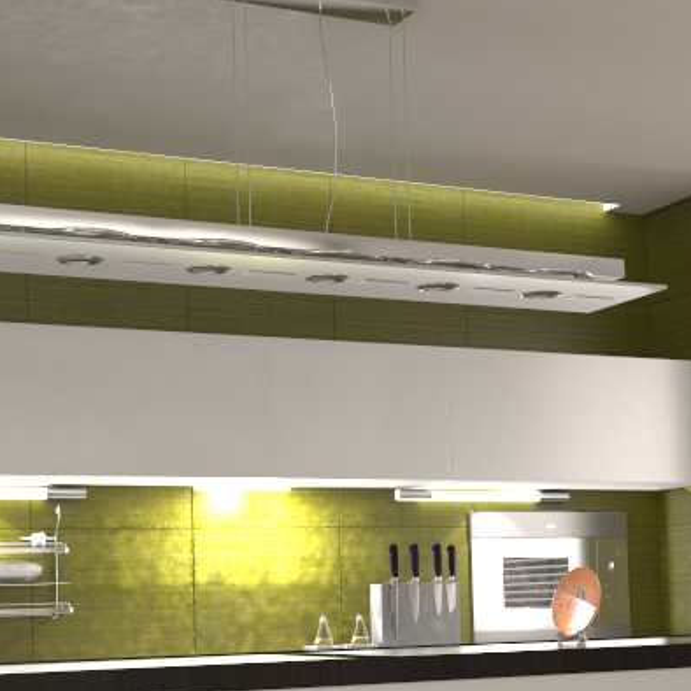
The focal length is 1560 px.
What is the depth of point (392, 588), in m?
5.058
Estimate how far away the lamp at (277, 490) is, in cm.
502.0
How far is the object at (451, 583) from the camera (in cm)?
516.3
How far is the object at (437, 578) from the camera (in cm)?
514.1
